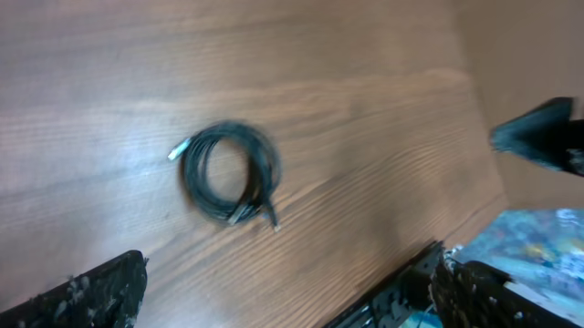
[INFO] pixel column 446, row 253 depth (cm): 61.5
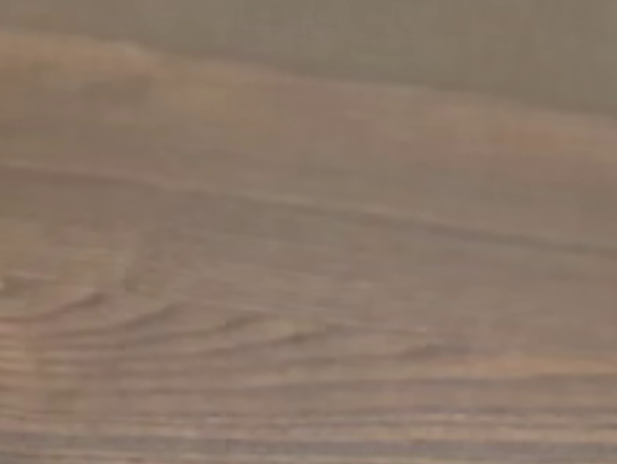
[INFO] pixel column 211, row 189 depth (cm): 48.2
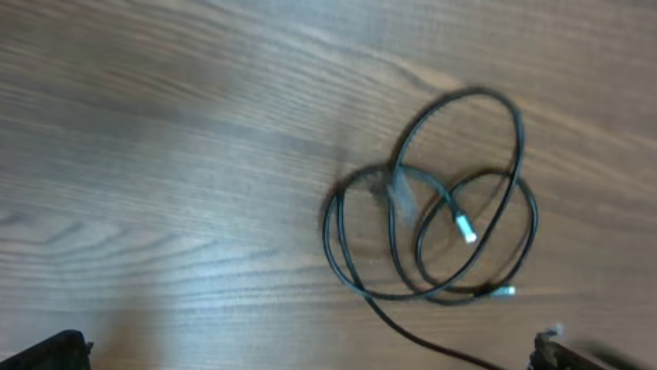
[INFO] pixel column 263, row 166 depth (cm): 32.3
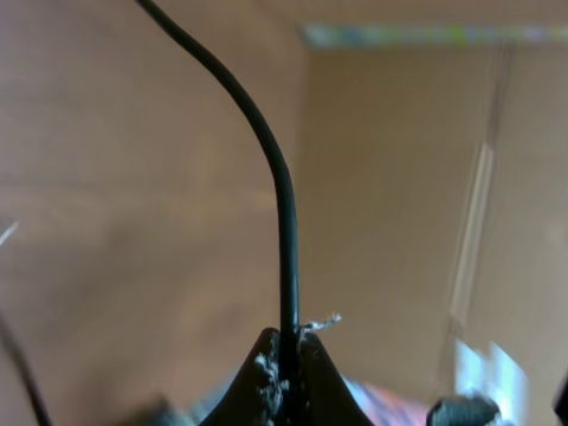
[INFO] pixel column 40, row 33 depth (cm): 41.5
